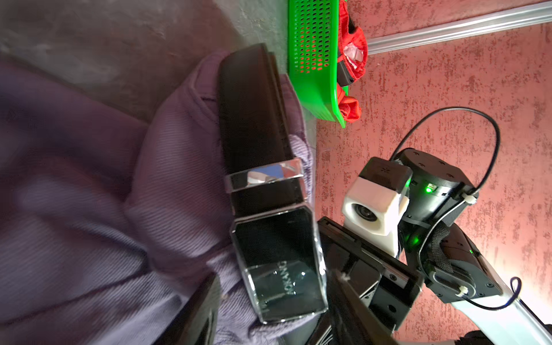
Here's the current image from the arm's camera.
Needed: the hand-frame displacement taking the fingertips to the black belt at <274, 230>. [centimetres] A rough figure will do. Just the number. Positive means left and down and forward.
+0, -2, +1
